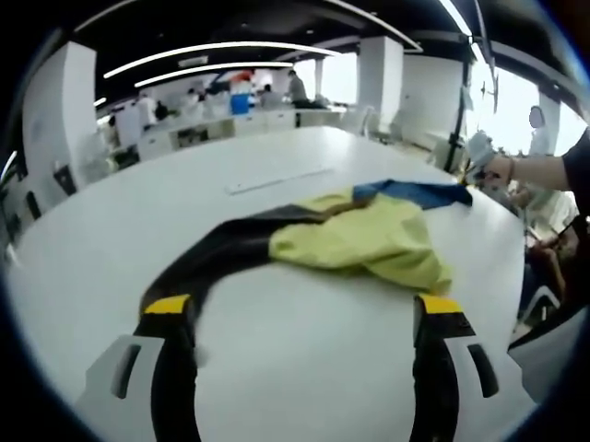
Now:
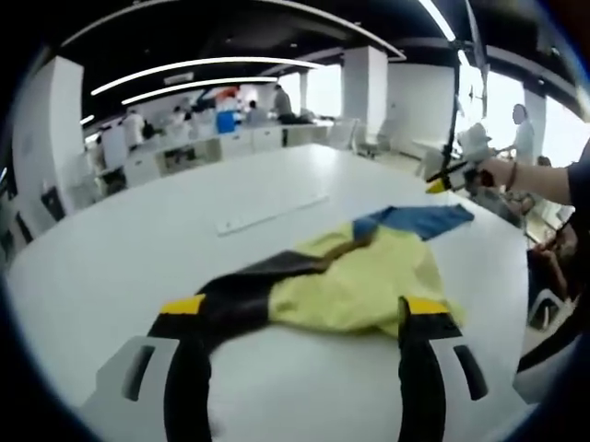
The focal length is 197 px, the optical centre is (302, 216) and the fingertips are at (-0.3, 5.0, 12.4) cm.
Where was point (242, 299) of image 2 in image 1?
[246, 238]
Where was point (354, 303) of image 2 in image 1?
[346, 246]
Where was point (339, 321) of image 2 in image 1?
[331, 259]
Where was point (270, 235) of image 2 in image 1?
[277, 194]
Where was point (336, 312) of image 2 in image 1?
[329, 252]
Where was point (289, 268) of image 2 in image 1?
[291, 216]
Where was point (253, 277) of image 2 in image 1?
[258, 221]
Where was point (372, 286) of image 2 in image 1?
[364, 237]
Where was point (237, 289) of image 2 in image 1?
[242, 231]
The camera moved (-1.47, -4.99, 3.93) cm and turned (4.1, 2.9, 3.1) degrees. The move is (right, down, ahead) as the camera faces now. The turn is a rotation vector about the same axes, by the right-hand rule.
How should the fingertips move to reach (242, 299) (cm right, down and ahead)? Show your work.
Same point in image 1: (246, 238)
Lens distortion: too large to triangulate
Estimated depth ≈ 22.2 cm
Right of the camera ≈ -7.4 cm
Down from the camera ≈ 10.4 cm
Offset = (right, down, depth) - fingertips = (-7.4, 10.4, 22.2) - (-0.3, 5.0, 12.4) = (-7.1, 5.4, 9.8) cm
Between the fingers? no
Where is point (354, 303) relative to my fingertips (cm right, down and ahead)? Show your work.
Same point in image 1: (346, 246)
Lens distortion: too large to triangulate
Estimated depth ≈ 21.4 cm
Right of the camera ≈ 6.3 cm
Down from the camera ≈ 10.5 cm
Offset = (right, down, depth) - fingertips = (6.3, 10.5, 21.4) - (-0.3, 5.0, 12.4) = (6.6, 5.5, 9.0) cm
Between the fingers? no
